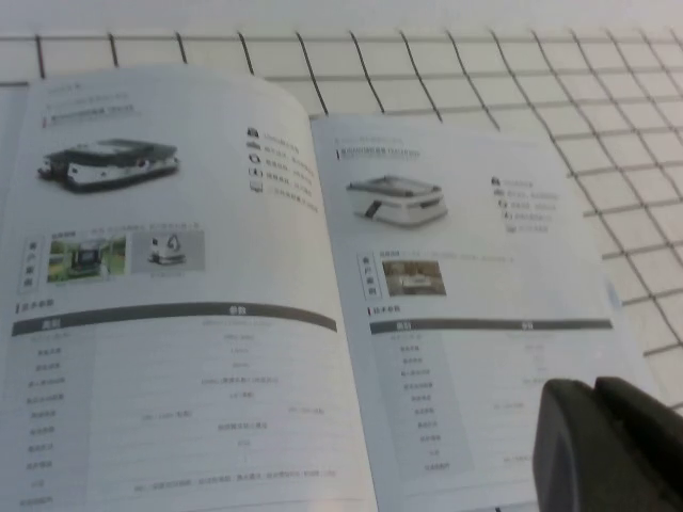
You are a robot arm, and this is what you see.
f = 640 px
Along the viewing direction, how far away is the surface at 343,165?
48.3 centimetres.
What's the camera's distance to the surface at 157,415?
32.4 centimetres.
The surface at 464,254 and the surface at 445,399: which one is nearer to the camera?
The surface at 445,399.
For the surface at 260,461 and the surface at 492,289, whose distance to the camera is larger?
The surface at 492,289.
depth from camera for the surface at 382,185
48.1 centimetres.
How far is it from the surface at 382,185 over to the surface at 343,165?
3.3 centimetres.
